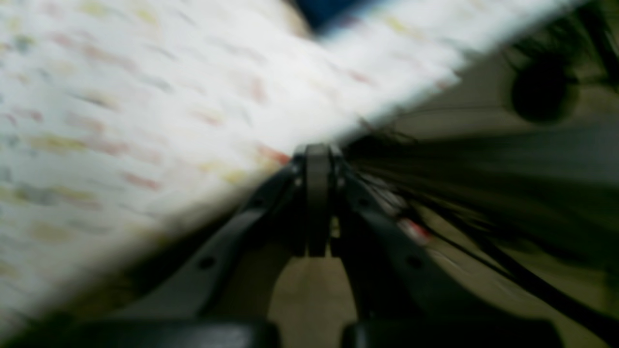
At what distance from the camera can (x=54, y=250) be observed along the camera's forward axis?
0.173 metres

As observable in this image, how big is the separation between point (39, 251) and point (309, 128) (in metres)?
0.200

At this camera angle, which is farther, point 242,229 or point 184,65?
point 184,65

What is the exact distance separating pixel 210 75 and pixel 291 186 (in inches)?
4.71

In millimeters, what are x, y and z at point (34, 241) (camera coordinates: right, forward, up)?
(-190, 174, -44)

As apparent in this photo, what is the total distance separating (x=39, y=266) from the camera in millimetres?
173

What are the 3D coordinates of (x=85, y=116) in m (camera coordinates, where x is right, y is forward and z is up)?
(-0.152, 0.173, 0.040)

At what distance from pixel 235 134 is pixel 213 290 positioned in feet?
0.432

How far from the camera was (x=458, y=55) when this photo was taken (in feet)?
0.565

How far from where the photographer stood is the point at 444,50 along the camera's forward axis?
0.172 meters

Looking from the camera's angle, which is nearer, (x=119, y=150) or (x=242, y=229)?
(x=242, y=229)

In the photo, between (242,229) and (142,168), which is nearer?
(242,229)

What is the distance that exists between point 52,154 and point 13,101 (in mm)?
44

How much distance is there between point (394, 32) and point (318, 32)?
0.050 metres

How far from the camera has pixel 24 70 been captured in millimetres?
170

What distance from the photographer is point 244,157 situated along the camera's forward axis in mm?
174

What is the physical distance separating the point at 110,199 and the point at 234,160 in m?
0.087

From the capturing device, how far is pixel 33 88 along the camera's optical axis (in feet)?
0.560

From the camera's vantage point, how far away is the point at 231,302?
61 mm

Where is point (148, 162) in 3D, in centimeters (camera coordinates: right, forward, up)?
(-11.1, 17.5, 0.9)

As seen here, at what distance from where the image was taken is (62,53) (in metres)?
0.171
